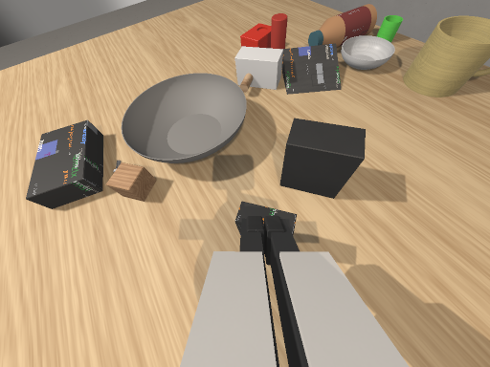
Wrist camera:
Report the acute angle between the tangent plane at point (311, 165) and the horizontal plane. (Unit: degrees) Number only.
90

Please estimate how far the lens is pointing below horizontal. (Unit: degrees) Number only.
60

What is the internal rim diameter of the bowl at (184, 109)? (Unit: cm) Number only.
18.1

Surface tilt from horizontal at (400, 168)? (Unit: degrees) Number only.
0

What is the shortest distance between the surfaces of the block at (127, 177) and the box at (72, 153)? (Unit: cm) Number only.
3.6

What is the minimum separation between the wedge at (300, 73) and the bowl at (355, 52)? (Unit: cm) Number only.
1.4

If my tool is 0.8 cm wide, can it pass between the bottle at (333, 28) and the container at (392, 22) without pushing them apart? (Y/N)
Y

